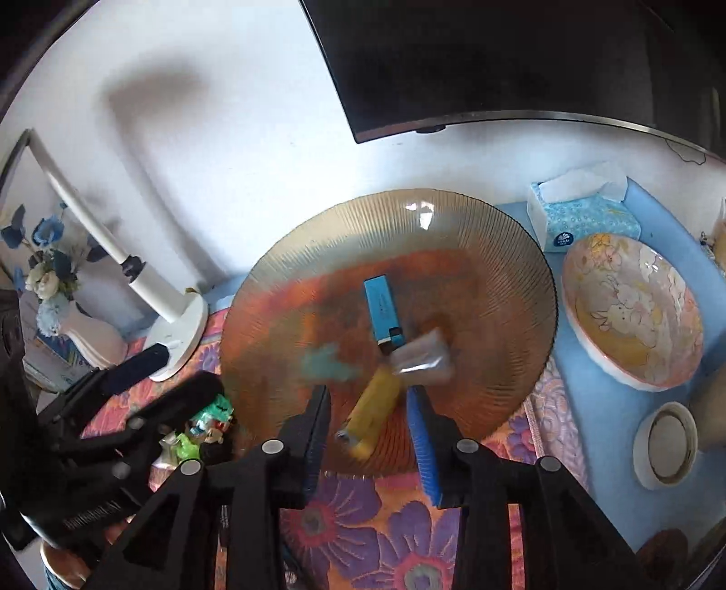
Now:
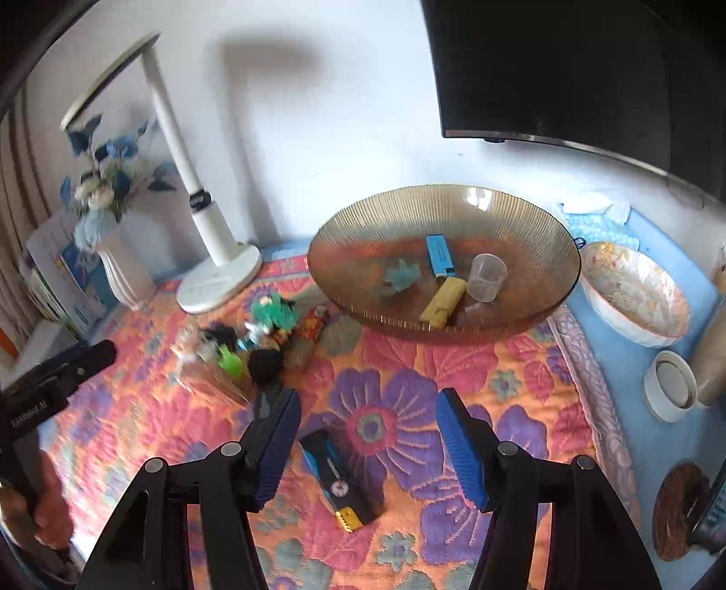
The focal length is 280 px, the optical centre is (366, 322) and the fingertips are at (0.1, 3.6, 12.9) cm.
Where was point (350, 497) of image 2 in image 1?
[299, 585]
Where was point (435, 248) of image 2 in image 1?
[375, 298]
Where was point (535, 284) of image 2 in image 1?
[503, 327]
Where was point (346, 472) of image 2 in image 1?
[294, 564]
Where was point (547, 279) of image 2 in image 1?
[515, 323]
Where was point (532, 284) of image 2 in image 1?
[500, 327]
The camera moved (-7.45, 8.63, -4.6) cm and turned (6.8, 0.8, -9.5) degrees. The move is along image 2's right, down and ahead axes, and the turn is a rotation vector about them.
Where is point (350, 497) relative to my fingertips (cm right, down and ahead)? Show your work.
Same point in image 1: (299, 585)
Lens distortion: too large to triangulate
Estimated depth ≈ 15.5 cm
Right of the camera ≈ -1.0 cm
Down from the camera ≈ 11.3 cm
From the fingertips = (right, down, depth) − fingertips = (-1.0, 11.3, 15.5) − (0.1, 3.6, 12.9) = (-1.1, 7.7, 2.6) cm
Between the fingers? no
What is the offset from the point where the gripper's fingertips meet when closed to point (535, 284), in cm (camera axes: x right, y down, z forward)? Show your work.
Same point in image 1: (503, 327)
Lens distortion: too large to triangulate
Estimated depth ≈ 25.4 cm
Right of the camera ≈ 17.8 cm
Down from the camera ≈ -4.0 cm
From the fingertips = (right, down, depth) − fingertips = (17.8, -4.0, 25.4) − (0.1, 3.6, 12.9) = (17.7, -7.6, 12.5) cm
Between the fingers? no
